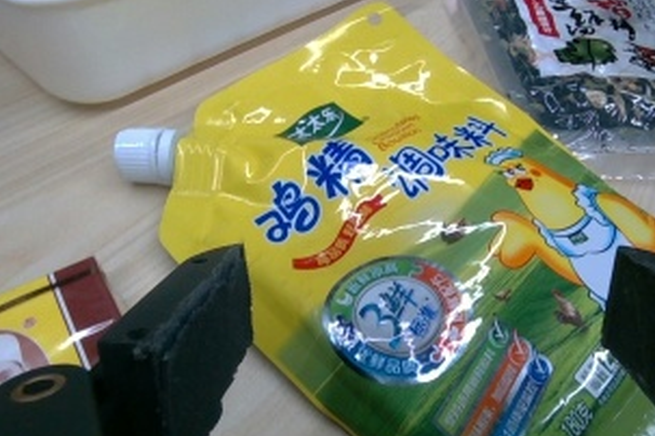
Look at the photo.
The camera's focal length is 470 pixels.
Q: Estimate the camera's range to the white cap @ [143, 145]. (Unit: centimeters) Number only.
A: 16.8
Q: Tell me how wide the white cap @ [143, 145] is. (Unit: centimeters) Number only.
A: 2.1
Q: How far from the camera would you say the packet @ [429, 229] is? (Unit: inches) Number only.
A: 6.1
